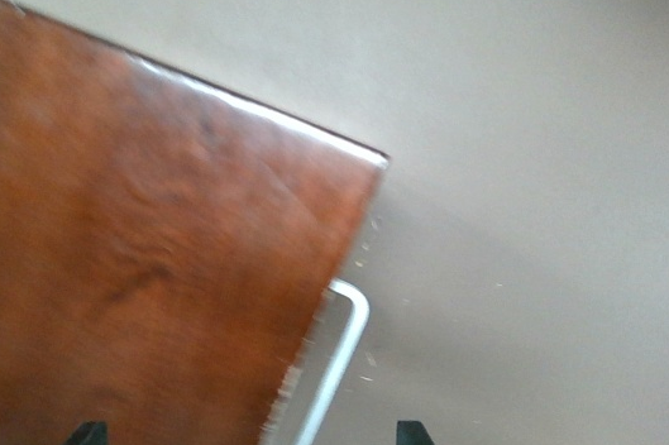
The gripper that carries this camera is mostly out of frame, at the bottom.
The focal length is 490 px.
**Exercise: find the lateral displacement from the fingertips to the handle at (331,382). I need it in centimeters. No need to be exact.**
6 cm to the right to line up with the handle at (331,382).

**How far forward must the end effector still travel before its fingertips draw level with the handle at (331,382) (centimeters)? No need to be exact.**
The handle at (331,382): 35 cm.

